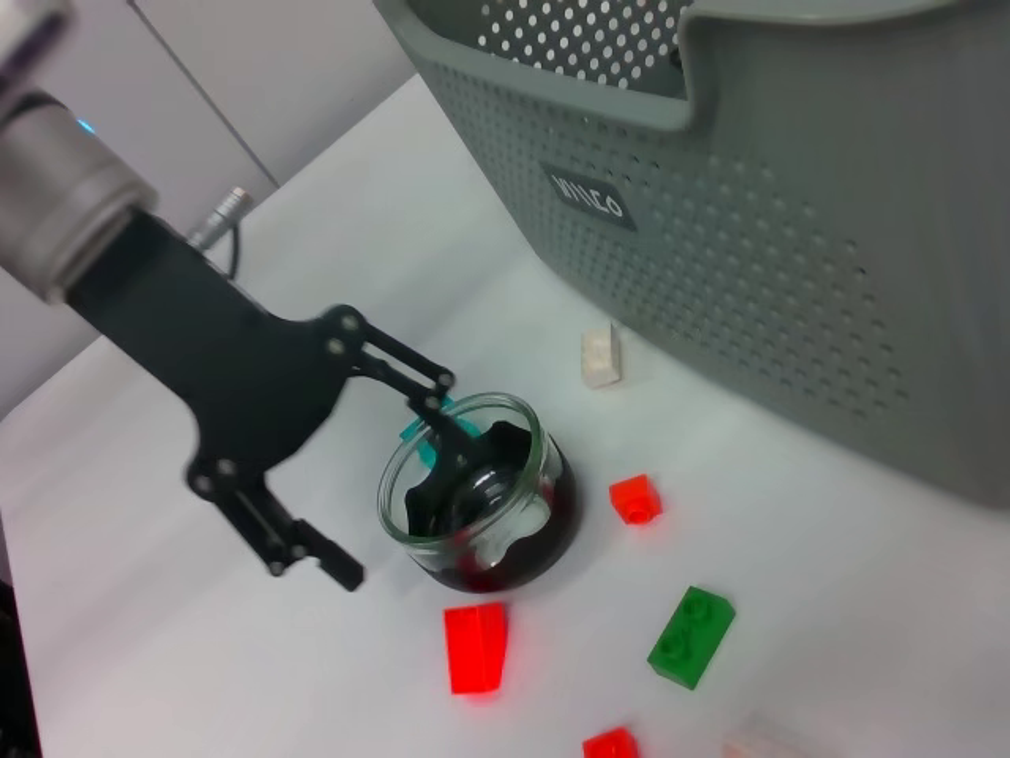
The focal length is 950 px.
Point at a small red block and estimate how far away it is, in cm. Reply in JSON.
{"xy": [478, 627], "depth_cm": 36.2}
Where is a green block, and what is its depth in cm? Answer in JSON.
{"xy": [692, 635], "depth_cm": 32.9}
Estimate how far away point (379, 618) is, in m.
0.416
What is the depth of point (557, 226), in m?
0.418
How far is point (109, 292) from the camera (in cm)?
33.7
